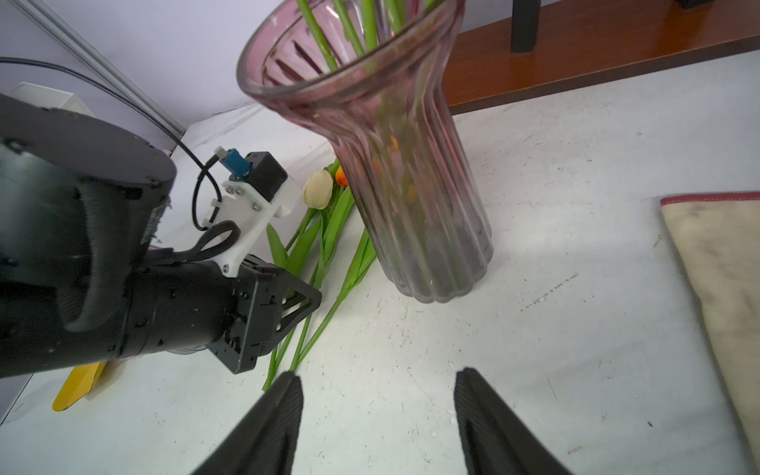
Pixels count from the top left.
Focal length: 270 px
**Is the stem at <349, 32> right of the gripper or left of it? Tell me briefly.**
Left, as far as I can tell.

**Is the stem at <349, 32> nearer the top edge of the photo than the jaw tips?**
Yes.

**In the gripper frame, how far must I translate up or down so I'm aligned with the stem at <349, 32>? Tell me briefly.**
A correction of 11.2 centimetres up.

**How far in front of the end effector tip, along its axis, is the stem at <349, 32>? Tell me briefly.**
The stem at <349, 32> is 9.6 centimetres ahead.

